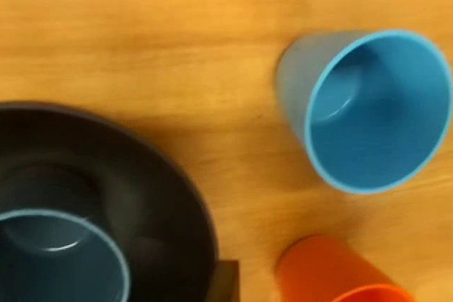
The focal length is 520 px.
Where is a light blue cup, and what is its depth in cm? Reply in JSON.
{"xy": [364, 85], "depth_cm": 31.6}
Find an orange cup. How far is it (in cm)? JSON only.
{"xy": [326, 295], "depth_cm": 29.7}
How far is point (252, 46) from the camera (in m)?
0.297
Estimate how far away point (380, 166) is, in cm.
27.7
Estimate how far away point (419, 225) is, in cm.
39.5
